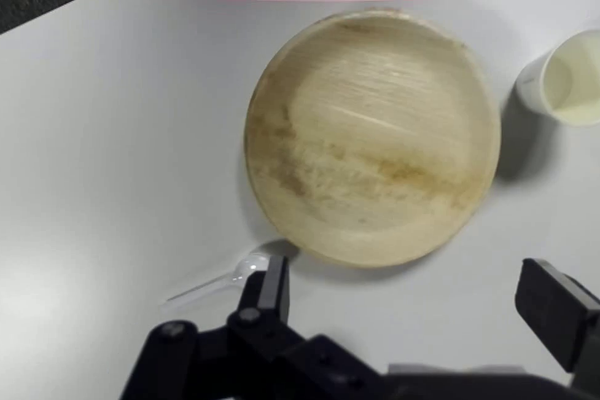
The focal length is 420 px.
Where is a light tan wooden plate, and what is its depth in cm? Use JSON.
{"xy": [372, 120], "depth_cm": 43.4}
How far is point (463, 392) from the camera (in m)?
0.083
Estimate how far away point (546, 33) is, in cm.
42.4
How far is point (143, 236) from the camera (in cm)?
51.4
